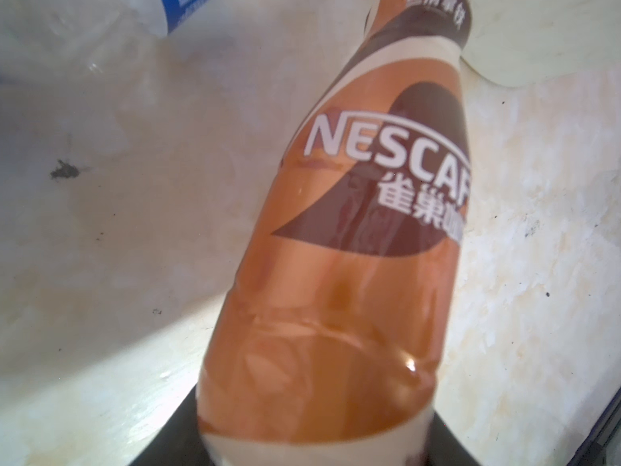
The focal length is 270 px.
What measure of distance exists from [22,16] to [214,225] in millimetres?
89

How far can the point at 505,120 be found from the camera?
0.215 meters

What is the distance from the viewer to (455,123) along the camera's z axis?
6.5 centimetres

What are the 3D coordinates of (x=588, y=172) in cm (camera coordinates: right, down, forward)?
(29.7, -6.1, 29.5)

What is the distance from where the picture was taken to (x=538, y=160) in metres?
0.244

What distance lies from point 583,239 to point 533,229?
0.359 feet

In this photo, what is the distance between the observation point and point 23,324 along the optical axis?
0.091 meters

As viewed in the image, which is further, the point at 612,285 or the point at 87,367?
the point at 612,285

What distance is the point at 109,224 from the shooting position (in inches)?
3.91

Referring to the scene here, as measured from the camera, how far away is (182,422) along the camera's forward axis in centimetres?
6.4

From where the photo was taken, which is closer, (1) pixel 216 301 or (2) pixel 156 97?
(2) pixel 156 97

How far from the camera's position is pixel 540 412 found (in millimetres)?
294

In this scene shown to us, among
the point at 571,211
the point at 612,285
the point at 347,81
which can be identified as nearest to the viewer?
the point at 347,81

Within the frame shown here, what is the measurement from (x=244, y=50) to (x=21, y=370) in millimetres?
143

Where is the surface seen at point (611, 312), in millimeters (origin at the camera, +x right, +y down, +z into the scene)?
(389, 96, 365)

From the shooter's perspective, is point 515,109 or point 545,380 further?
point 545,380

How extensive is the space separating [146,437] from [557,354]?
0.382 m

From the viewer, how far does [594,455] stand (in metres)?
0.357

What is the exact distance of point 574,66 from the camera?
169 millimetres

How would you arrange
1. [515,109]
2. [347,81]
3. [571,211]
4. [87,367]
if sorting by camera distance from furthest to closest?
[571,211] → [515,109] → [87,367] → [347,81]

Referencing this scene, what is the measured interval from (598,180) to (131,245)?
1.469ft

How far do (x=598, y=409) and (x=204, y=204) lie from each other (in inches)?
21.48

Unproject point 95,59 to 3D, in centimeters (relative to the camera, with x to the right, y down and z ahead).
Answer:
(-7.8, -5.9, 9.1)
